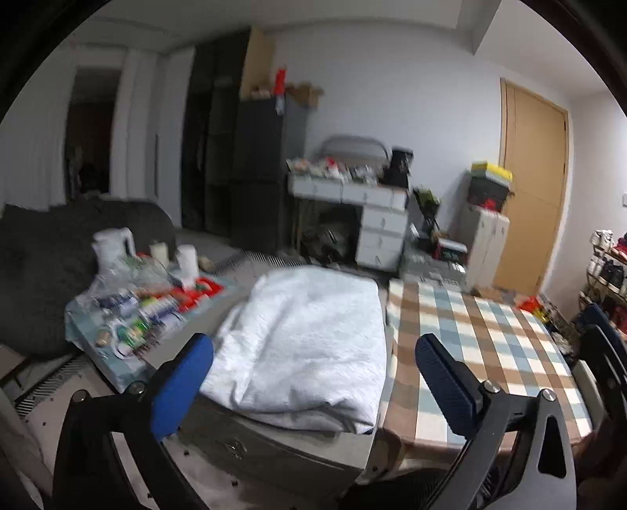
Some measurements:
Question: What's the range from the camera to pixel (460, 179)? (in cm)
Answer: 162.5 centimeters

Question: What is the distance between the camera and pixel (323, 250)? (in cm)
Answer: 195.5 centimeters

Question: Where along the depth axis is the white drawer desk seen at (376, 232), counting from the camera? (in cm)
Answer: 166.4 centimeters

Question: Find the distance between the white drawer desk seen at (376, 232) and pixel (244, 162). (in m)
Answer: 1.194 meters

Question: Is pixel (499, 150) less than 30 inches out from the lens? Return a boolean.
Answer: False

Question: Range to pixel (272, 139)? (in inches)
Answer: 65.3 inches

